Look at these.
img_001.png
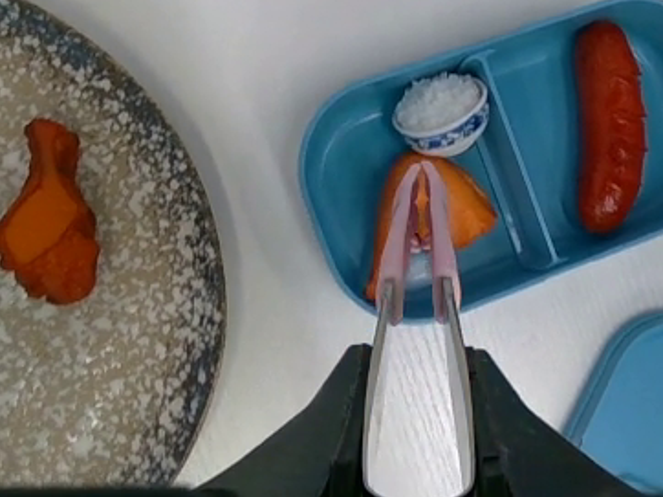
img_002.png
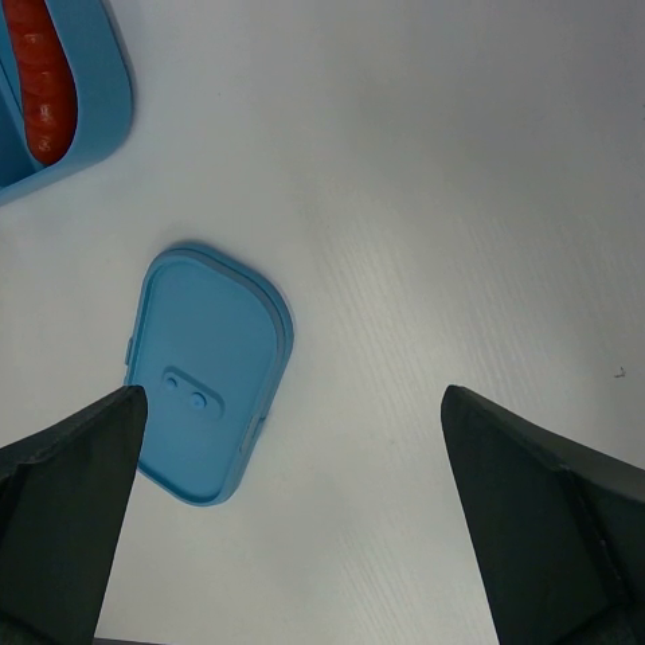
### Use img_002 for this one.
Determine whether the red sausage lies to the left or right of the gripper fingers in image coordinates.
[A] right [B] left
[B] left

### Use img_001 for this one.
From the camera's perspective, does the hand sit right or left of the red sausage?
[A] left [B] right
[A] left

